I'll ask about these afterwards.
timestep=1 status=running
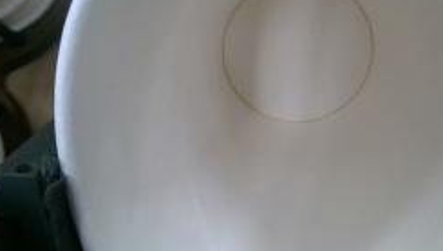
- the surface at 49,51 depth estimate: 22 centimetres
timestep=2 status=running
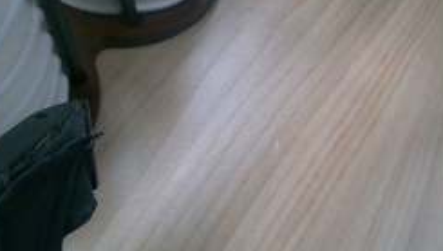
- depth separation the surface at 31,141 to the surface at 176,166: 9 centimetres
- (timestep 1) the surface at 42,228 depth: 7 centimetres
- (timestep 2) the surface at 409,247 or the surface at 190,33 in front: The surface at 409,247
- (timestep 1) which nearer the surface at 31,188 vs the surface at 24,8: The surface at 31,188
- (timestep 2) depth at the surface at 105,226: 16 centimetres
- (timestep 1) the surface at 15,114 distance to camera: 20 centimetres
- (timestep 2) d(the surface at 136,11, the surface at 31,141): 11 centimetres
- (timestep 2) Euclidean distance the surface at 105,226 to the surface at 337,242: 9 centimetres
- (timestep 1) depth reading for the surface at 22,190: 7 centimetres
